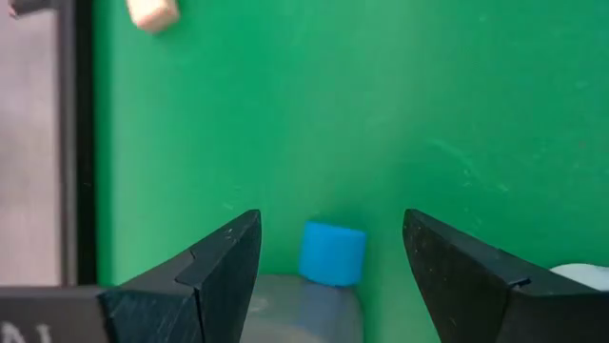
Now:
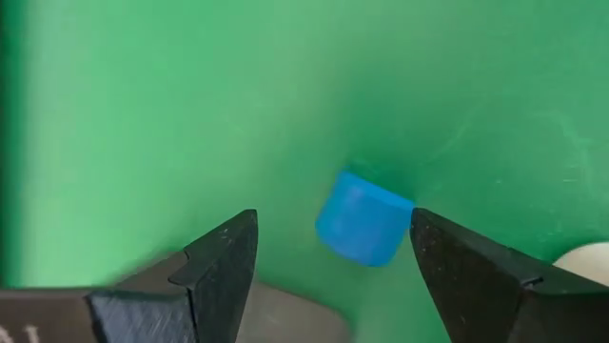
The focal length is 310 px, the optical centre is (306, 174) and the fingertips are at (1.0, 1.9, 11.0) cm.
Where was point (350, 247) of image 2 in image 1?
[326, 272]
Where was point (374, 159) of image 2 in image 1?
[332, 210]
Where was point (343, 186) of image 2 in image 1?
[310, 233]
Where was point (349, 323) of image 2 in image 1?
out of view
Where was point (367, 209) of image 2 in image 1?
[336, 243]
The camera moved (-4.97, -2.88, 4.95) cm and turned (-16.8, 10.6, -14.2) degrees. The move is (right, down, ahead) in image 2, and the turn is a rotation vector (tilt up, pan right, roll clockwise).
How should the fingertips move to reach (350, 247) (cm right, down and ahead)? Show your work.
In image 1: (326, 272)
Lens distortion: small
With the camera's turn undone = (326, 272) rotated by (16.8, -10.6, 14.2) degrees = (256, 174)
Disparity in x = 256 − 350 = -94 px
Pixels from centre = 256 − 306 = -50 px
Depth = (focal length × move right − pixels from centre × move ahead) ÷ disparity = (310 × (-4.97) − (-50) × 4.95) ÷ (-94) = (-1540.7 − (-247.5)) ÷ (-94) = -1293.2 ÷ (-94) = 13.8 cm
Right of the camera = (x − centre x) × depth ÷ focal length = (350 − 306) × 13.8 ÷ 310 = 2.0 cm
Down from the camera = (y − centre y) × depth ÷ focal length = (247 − 174) × 13.8 ÷ 310 = 3.2 cm
From the fingertips = (right, down, depth) − fingertips = (2.0, 3.2, 13.8) − (1.0, 1.9, 11.0) = (1.0, 1.3, 2.8) cm
Between the fingers? no
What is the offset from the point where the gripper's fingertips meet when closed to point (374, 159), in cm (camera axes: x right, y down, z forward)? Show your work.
In image 1: (332, 210)
Lens distortion: small
With the camera's turn undone = (332, 210) rotated by (16.8, -10.6, 14.2) degrees = (276, 117)
Disparity in x = 276 − 374 = -98 px
Pixels from centre = 276 − 306 = -30 px
Depth = (focal length × move right − pixels from centre × move ahead) ÷ disparity = (310 × (-4.97) − (-30) × 4.95) ÷ (-98) = (-1540.7 − (-148.5)) ÷ (-98) = -1392.2 ÷ (-98) = 14.2 cm
Right of the camera = (x − centre x) × depth ÷ focal length = (374 − 306) × 14.2 ÷ 310 = 3.1 cm
Down from the camera = (y − centre y) × depth ÷ focal length = (159 − 174) × 14.2 ÷ 310 = -0.7 cm
From the fingertips = (right, down, depth) − fingertips = (3.1, -0.7, 14.2) − (1.0, 1.9, 11.0) = (2.1, -2.6, 3.2) cm
Between the fingers? no
